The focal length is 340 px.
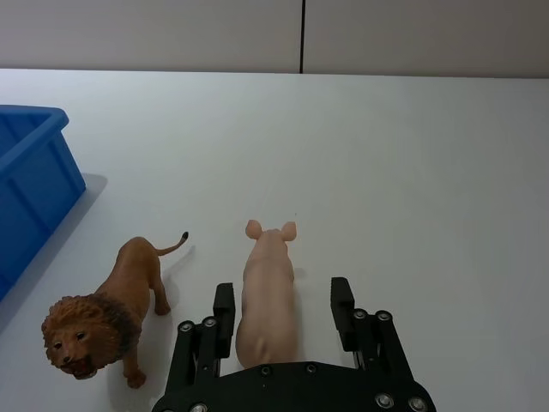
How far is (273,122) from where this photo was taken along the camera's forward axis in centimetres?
38.8

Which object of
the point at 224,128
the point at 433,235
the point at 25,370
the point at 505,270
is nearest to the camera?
the point at 25,370

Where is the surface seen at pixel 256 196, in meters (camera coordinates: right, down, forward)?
(-0.014, -0.008, 0.296)

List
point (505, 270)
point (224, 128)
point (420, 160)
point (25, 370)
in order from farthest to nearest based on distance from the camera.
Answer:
point (224, 128)
point (420, 160)
point (505, 270)
point (25, 370)

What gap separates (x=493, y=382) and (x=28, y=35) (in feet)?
2.163

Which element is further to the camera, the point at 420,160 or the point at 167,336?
the point at 420,160

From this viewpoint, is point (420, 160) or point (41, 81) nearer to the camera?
point (420, 160)

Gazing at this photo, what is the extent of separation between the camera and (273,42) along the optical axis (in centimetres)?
46.7

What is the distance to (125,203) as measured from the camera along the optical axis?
0.292m

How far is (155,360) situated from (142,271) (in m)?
0.055

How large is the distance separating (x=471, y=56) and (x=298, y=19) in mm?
240

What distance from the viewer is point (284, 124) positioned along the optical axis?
38.3cm

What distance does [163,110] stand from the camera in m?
0.413

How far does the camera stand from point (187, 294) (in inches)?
8.86

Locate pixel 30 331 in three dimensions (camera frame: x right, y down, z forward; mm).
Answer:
(-151, 78, 208)

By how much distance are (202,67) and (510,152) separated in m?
0.410

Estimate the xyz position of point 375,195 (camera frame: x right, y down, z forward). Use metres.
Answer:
(0.089, -0.010, 0.295)

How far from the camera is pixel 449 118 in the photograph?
388mm

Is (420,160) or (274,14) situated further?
(274,14)

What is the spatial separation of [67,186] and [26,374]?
0.145m

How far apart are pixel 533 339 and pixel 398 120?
26.0 centimetres

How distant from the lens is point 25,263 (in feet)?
0.786

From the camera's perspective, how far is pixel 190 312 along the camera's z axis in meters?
0.215
